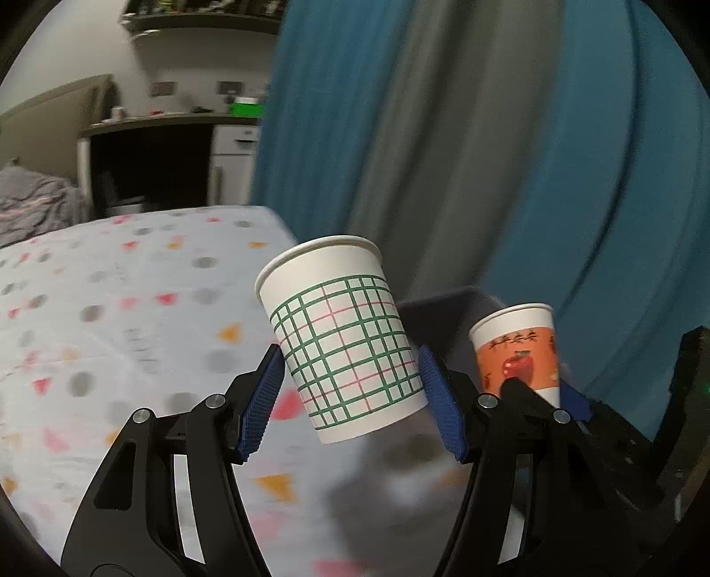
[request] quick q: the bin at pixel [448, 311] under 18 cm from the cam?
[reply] Nope.
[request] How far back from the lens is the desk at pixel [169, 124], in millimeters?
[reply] The desk at pixel [169, 124] sits about 862 mm away.
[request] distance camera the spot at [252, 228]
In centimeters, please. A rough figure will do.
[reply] The spot at [252, 228] sits about 46 cm away.
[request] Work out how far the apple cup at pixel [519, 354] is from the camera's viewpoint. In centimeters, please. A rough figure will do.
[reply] The depth is 14 cm.
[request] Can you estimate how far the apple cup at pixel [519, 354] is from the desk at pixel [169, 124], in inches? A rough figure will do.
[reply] Roughly 56 in.
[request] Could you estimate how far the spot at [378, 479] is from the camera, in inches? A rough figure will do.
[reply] Maybe 7 in.
